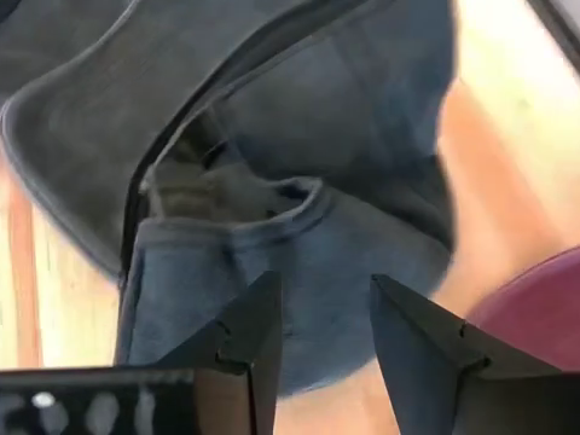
- What's the camera depth reading for the spot at pixel <90, 156>?
(a) 0.11 m (b) 0.31 m (c) 0.19 m
- (c)
- What's the camera depth reading for the spot at pixel <97, 106>?
(a) 0.11 m (b) 0.38 m (c) 0.20 m
- (c)
- What's the camera depth reading for the spot at pixel <556, 139>?
(a) 0.35 m (b) 0.56 m (c) 0.22 m
- (c)
- What's the camera depth reading for the spot at pixel <380, 344>?
(a) 0.06 m (b) 0.27 m (c) 0.16 m (d) 0.10 m
- (d)
